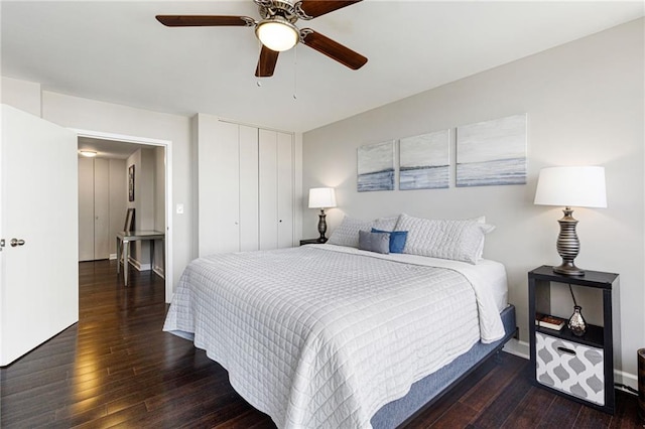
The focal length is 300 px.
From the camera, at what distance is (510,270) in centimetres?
257

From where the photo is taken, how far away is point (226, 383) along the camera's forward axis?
2.05 m

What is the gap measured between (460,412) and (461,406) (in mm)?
64

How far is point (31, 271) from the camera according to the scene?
256 centimetres

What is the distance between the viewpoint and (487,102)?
2701 millimetres

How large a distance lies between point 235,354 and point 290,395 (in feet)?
2.04

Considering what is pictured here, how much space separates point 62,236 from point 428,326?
11.3ft

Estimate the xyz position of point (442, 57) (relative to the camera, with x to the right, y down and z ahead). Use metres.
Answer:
(1.00, -1.30, 2.46)

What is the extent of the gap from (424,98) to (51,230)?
12.8 feet

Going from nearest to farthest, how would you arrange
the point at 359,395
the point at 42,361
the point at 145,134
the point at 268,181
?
the point at 359,395, the point at 42,361, the point at 145,134, the point at 268,181

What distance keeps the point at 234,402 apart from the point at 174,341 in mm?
1126

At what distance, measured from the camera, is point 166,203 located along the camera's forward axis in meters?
3.88

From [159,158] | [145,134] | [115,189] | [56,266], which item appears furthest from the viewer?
[115,189]

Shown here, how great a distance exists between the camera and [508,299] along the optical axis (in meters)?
2.57

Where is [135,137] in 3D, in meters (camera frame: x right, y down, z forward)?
(-2.30, -0.95, 3.63)

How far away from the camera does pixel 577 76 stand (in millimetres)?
2219

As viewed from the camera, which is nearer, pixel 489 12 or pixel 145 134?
pixel 489 12

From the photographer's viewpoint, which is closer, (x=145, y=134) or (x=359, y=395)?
(x=359, y=395)

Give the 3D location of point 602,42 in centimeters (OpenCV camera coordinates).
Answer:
(200, -123, 212)

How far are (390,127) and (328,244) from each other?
160 cm

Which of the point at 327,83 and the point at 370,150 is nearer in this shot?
the point at 327,83

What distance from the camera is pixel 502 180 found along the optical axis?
2.59 meters

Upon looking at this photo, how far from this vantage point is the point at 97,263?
6277mm
